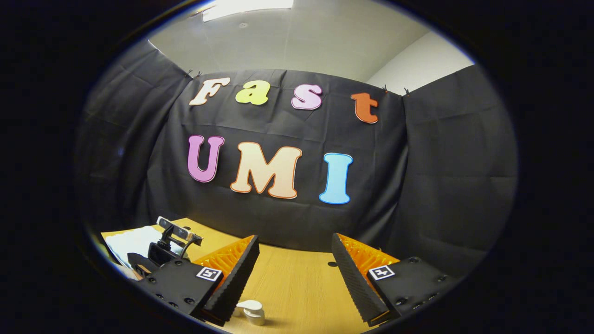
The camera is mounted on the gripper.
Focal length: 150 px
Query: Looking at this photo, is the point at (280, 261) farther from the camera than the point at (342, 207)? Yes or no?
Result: No.
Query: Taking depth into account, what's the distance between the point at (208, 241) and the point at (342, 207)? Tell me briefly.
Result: 812 mm or so.
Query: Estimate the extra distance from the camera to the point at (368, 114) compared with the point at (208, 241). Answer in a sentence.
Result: That's about 277 mm.
